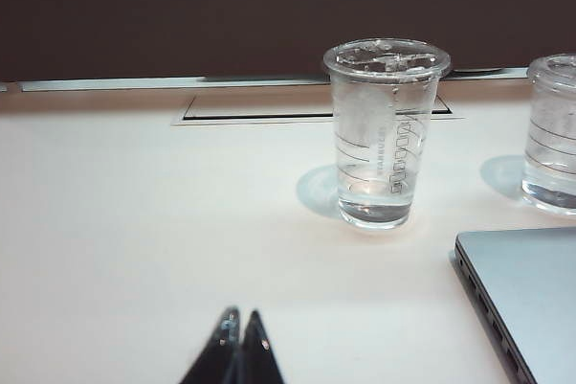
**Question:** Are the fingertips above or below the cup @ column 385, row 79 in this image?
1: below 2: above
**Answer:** 1

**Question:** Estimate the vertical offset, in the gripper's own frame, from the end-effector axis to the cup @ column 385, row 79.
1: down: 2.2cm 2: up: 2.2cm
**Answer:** 1

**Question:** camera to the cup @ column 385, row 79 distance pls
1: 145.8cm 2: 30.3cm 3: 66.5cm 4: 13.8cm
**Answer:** 2

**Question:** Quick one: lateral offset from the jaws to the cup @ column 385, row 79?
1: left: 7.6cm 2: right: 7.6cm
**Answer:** 2

